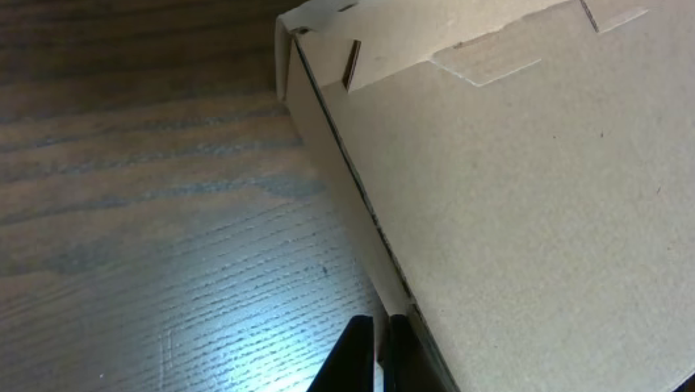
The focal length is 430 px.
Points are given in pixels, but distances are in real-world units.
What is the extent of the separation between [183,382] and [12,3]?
154mm

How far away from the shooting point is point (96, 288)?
0.170m

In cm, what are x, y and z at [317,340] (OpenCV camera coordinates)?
(-1.4, 6.7, 20.1)

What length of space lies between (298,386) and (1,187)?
0.463ft

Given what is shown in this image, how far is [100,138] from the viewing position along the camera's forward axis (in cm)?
16.4

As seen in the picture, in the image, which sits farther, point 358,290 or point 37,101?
point 358,290

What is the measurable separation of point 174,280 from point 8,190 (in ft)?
0.213

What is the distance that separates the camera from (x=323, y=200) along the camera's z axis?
0.631 feet

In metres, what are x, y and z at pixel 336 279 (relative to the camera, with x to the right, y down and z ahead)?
(-0.004, 0.038, 0.200)

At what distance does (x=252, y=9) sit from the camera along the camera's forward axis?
17.4cm

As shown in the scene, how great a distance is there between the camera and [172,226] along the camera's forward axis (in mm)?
175

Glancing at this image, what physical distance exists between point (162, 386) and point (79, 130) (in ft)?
0.350

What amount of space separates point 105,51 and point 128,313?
0.100 metres

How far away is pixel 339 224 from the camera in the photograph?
19.6 cm

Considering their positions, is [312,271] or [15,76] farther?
[312,271]

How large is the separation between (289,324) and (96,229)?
0.285ft

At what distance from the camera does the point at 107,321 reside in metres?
0.173

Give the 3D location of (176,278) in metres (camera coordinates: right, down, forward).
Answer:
(-0.069, 0.033, 0.179)

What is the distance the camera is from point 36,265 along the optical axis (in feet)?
0.536

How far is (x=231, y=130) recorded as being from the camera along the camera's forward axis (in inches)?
6.99

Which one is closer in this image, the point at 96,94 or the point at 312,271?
the point at 96,94
